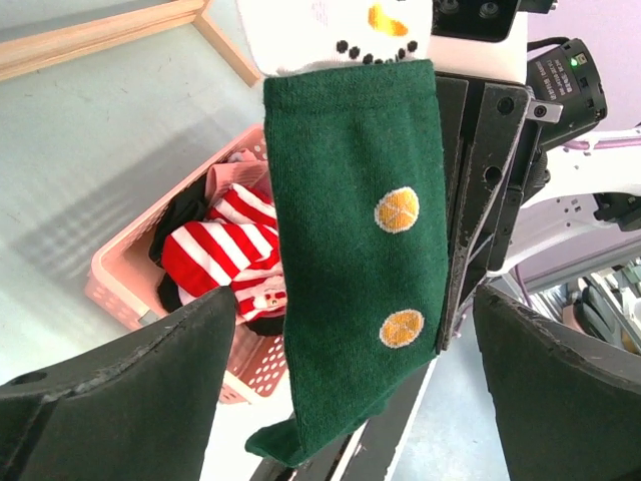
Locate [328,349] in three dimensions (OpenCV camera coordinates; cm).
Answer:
(0.3, 3.8, 14.9)

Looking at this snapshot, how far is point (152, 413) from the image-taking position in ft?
0.302

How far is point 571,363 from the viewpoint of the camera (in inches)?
3.02

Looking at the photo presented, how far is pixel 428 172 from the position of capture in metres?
0.142

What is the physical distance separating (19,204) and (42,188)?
2.8 cm

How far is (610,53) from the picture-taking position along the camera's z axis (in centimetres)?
68.9

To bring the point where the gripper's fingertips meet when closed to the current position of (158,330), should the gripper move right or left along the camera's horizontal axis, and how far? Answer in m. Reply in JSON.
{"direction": "left", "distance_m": 0.049}

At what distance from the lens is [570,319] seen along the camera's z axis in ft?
3.541

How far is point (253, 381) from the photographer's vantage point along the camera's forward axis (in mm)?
466

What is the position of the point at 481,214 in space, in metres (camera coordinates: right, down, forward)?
(0.071, -0.011, 0.185)

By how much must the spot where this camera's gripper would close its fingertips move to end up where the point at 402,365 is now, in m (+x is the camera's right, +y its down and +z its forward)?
(0.020, 0.029, 0.013)

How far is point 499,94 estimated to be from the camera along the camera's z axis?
185 mm

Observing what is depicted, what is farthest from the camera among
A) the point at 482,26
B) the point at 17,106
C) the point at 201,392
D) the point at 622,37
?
the point at 622,37

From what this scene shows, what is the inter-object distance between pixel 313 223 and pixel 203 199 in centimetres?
39.1

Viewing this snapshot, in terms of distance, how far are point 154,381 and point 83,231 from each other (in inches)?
16.89

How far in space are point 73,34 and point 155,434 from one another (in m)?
0.557

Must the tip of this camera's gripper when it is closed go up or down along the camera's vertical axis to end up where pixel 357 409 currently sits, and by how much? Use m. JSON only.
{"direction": "down", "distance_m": 0.044}

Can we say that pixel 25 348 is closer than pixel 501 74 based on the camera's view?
No

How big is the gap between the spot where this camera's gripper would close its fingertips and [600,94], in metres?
0.216

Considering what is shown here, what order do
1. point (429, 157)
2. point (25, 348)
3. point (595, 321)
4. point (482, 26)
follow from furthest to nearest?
point (595, 321) > point (25, 348) > point (482, 26) > point (429, 157)

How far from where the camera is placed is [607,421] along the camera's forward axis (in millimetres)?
65

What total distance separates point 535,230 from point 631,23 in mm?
423

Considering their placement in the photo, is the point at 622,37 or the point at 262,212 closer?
the point at 262,212

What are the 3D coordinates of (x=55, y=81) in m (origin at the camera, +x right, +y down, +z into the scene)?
(-0.301, -0.181, 0.516)

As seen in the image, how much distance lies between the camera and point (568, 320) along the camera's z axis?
1.081 meters

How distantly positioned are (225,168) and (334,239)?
39.0cm

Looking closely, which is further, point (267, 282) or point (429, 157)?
point (267, 282)
